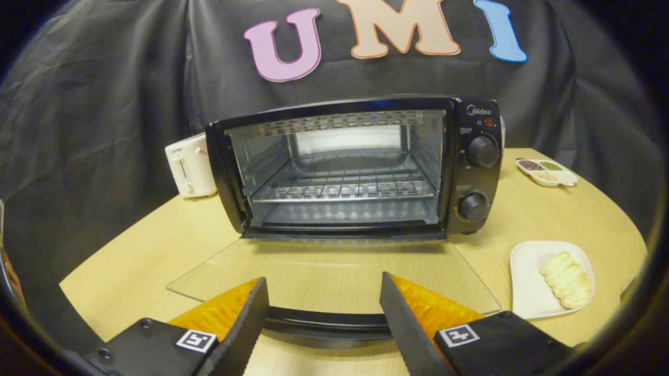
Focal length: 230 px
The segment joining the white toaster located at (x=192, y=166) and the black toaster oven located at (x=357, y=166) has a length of 38 cm.
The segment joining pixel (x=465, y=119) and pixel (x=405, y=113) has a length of 6 cm.
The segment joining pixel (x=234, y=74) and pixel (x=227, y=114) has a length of 18 cm.
